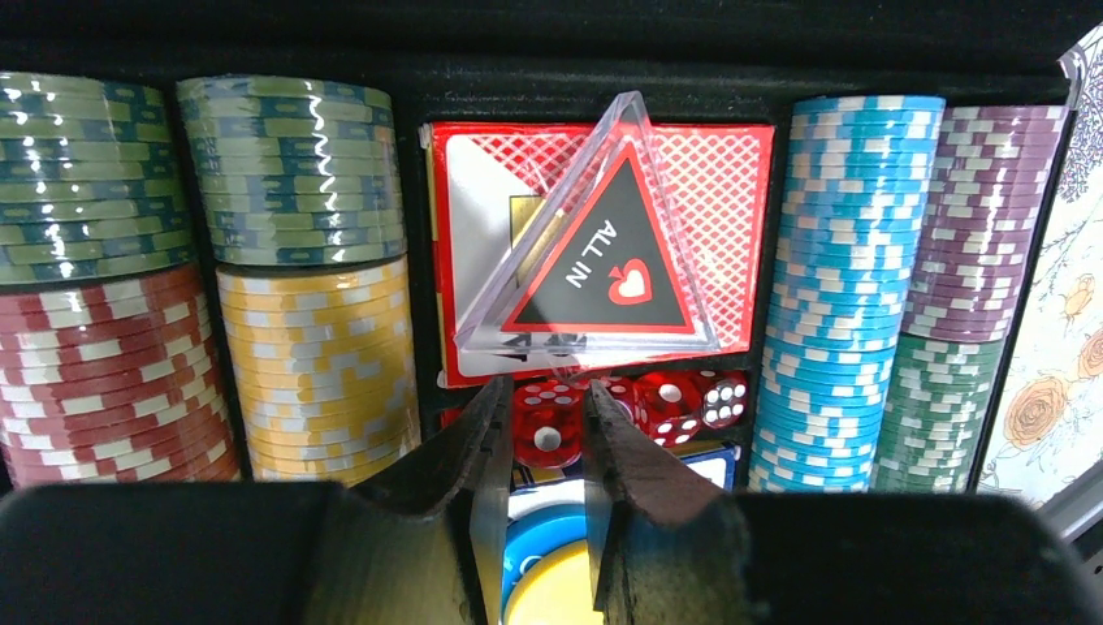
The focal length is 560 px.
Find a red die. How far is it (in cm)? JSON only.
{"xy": [545, 400], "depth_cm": 15.5}
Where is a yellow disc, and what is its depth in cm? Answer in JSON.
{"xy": [242, 280], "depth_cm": 10.9}
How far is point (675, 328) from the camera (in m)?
0.15
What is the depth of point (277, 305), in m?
0.11
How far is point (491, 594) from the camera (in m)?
0.10
